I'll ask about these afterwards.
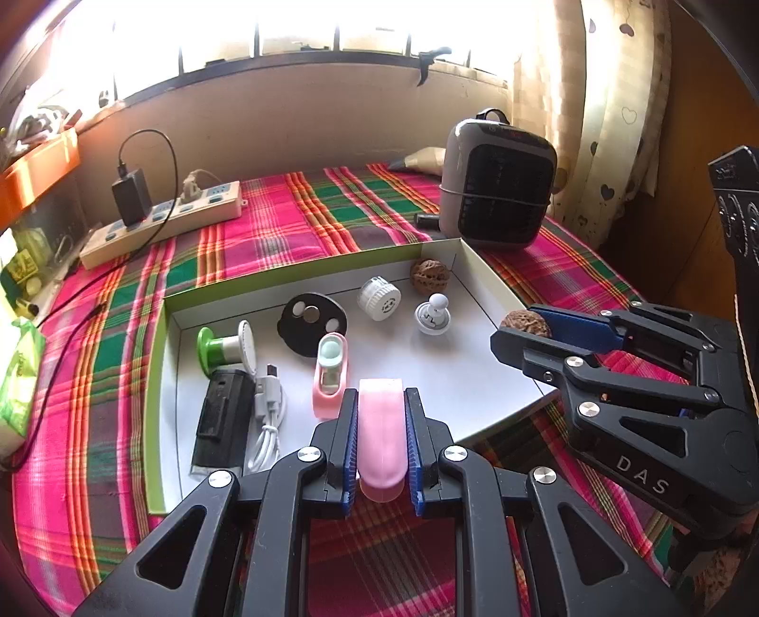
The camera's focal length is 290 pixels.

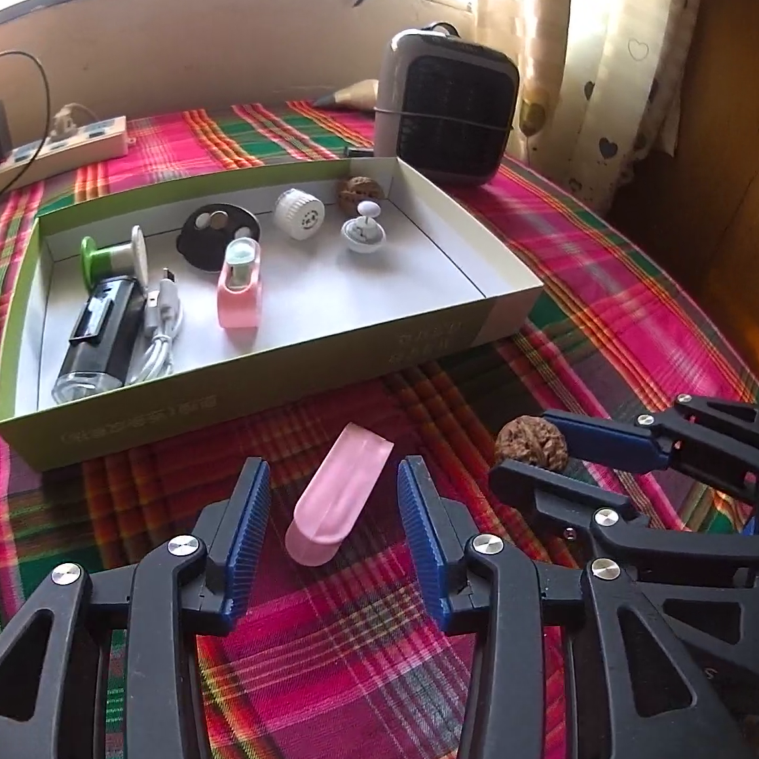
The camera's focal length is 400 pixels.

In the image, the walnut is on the right.
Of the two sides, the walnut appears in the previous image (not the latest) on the right.
